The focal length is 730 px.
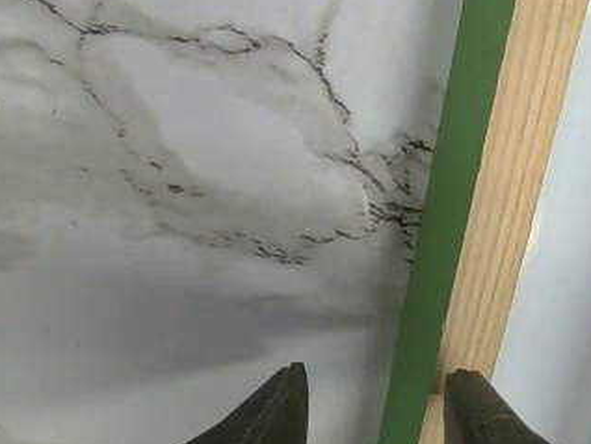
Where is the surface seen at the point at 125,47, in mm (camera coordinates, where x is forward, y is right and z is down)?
(134, -28, -30)

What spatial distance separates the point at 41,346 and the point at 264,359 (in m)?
0.045

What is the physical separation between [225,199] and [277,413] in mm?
47

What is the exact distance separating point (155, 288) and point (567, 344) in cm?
10.5

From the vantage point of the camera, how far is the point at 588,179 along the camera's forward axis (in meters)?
0.165

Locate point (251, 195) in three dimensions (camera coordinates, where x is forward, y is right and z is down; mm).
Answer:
(149, -8, -5)

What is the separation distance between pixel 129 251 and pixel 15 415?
0.042m

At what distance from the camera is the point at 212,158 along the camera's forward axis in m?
0.144

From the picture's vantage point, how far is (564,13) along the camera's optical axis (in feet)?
0.435

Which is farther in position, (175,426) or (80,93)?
(175,426)

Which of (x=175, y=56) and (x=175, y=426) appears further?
(x=175, y=426)

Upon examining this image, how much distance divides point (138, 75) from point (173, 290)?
0.139ft

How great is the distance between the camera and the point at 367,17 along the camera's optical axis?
14.2 cm

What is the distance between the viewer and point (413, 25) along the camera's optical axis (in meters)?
0.144

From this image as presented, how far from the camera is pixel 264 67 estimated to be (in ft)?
0.461

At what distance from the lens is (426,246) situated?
0.157 metres

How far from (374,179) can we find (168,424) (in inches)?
2.76

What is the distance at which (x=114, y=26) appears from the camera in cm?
13.3

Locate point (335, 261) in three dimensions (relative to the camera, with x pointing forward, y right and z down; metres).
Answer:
(0.158, 0.009, 0.009)

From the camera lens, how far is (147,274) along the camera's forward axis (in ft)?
0.490
